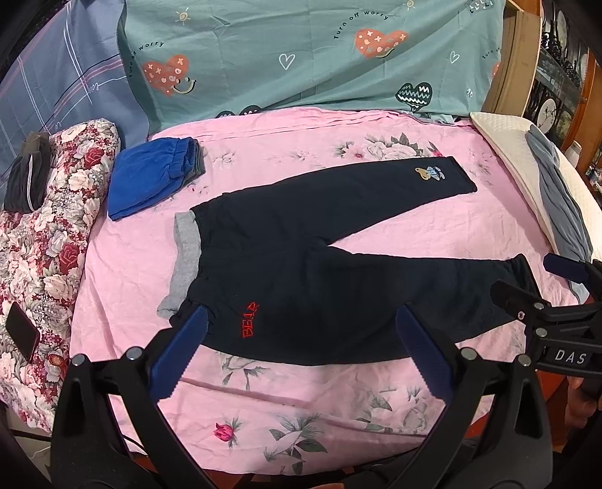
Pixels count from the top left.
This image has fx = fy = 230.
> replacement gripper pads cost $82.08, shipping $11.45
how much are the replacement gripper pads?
$82.08
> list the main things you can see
Dark pants, folded blue clothing, phone, floral pillow, pink sheet, teal heart-print fabric, gripper arms
> Answer this for the image: the pink floral sheet @ (301, 406) closer to the camera than the navy pants @ (320, 263)? Answer yes or no.
Yes.
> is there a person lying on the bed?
No, nobody is lying on the bed.
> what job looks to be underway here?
It looks like clothes are being folded, with a pair of pants laid out flat.
